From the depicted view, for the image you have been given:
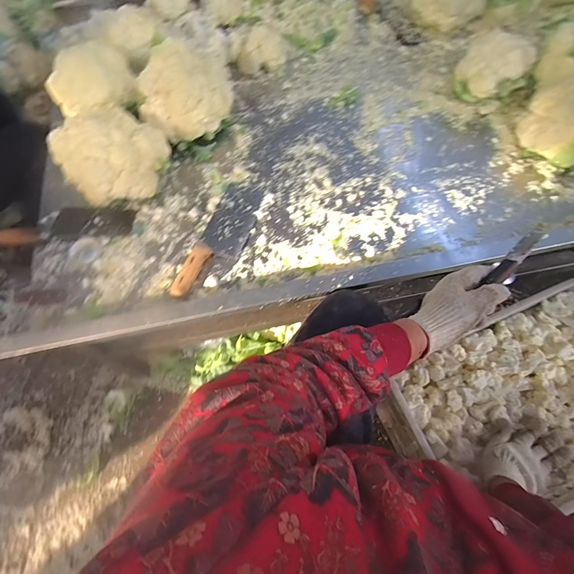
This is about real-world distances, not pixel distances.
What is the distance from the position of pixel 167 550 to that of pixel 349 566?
0.071 m

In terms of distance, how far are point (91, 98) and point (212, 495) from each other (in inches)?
33.90

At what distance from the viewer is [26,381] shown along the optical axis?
972mm

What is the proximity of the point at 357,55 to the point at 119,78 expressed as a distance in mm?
630

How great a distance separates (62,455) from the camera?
2.891 feet

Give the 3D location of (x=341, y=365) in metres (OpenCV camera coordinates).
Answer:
(0.061, 0.088, 0.371)

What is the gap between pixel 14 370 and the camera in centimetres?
98.3

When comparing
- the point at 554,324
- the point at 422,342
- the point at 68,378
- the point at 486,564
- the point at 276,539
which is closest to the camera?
the point at 276,539

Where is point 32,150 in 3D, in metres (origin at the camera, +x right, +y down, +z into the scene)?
(-0.678, -0.363, 0.879)

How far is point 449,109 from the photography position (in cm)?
80.8

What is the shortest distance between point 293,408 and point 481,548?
0.147 meters

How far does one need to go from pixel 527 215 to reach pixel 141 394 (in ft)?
3.456

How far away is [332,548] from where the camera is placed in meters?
0.131

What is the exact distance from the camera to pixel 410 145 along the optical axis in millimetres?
762

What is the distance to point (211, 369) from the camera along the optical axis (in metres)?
0.887

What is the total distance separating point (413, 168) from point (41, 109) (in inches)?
55.02

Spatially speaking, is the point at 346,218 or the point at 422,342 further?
the point at 346,218

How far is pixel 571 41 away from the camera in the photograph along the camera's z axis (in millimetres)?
679

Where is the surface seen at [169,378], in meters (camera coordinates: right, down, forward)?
(-0.339, 0.263, 0.951)

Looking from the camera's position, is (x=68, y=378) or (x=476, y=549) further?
(x=68, y=378)

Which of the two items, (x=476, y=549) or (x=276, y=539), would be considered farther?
(x=476, y=549)

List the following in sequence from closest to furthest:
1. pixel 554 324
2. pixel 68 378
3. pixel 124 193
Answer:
pixel 124 193 → pixel 554 324 → pixel 68 378

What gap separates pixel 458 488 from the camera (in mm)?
271
